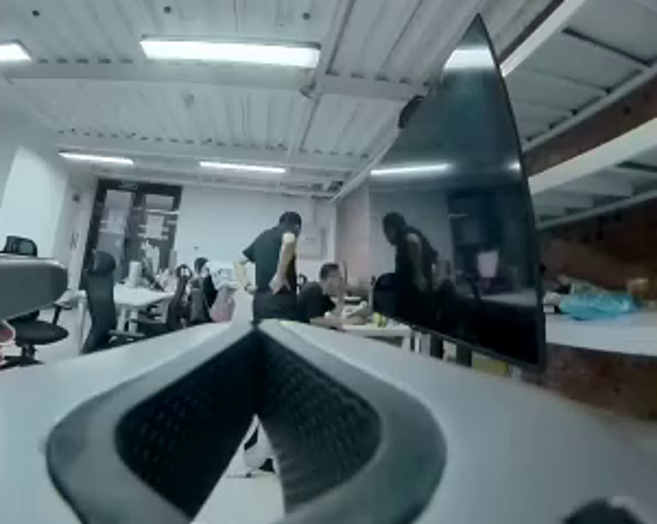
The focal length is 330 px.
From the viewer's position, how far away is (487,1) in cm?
168.3

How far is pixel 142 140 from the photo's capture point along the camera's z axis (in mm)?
3993

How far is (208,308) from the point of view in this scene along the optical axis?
3.840 metres

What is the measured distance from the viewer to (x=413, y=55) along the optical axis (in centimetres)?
232.8

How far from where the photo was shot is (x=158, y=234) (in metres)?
4.486

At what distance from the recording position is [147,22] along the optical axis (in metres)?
1.737

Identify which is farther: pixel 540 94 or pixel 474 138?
pixel 540 94

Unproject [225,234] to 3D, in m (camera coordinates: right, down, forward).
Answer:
(-1.501, -0.366, 4.724)

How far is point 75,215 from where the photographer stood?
417.0 centimetres

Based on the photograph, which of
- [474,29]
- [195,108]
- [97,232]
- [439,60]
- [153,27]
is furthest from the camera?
[97,232]

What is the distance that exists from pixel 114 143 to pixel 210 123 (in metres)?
1.728

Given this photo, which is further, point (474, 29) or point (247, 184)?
point (247, 184)

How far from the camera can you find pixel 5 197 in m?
3.000

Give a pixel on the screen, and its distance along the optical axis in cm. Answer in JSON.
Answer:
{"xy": [479, 225], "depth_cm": 74.3}

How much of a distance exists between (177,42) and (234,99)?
4.864ft

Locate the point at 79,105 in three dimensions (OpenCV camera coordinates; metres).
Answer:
(-3.003, -1.758, 2.927)

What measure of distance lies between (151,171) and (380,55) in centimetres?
372.9

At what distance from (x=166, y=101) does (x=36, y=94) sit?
1.746 m
